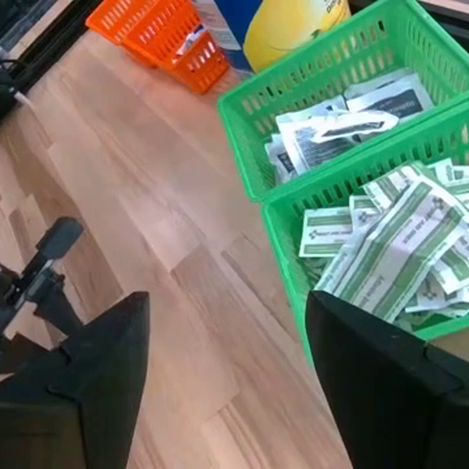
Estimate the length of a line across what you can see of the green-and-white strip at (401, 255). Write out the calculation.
True size ≈ 3.4 cm
Opposite edges: (371, 231), (425, 274)
Size in the image = sqrt((425 - 371)^2 + (274 - 231)^2) = 69 px
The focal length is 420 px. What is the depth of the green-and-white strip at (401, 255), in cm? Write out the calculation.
Distance = focal length * true size / size in the image = 420 * 3.4 / 69 = 20.7 cm
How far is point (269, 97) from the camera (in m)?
0.340
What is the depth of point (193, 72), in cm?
41.6
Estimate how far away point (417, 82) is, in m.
0.294
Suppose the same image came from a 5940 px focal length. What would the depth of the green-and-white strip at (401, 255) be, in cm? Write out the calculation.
Distance = focal length * true size / size in the image = 5940 * 3.4 / 69 = 292.7 cm
